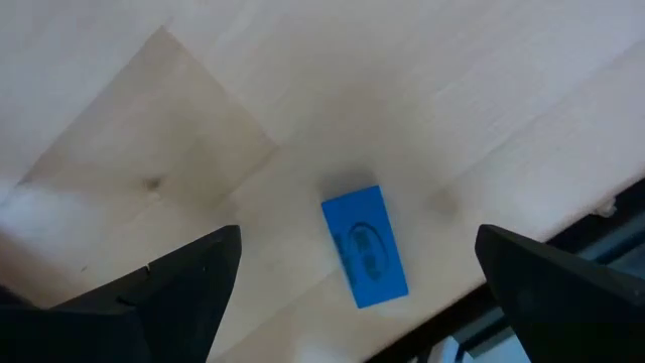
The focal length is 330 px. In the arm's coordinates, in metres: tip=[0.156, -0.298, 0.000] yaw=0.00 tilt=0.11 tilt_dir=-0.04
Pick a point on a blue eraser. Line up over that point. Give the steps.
Blue eraser: at (355, 212)
Where the gripper would land: (350, 228)
Gap right in the picture ≈ 0.001 m
Gap up in the picture ≈ 0.007 m
Picture right, in the arm's axes = (cos(yaw), sin(yaw)) = (cos(0.00), sin(0.00)) = (1.000, 0.000)
Picture up, in the arm's axes = (-sin(yaw), cos(yaw)) = (0.000, 1.000)
Move = gap right × picture right + gap up × picture up = 0.001 × (1.000, 0.000) + 0.007 × (0.000, 1.000) = (0.001, 0.007) m
New position = tip + move = (0.156, -0.298) + (0.001, 0.007) = (0.157, -0.291) m
Length of the move = √(0.001² + 0.007²) = 0.007 m
Lined up before moving (within 0.02 m)? 0.007 < 0.02, so yes
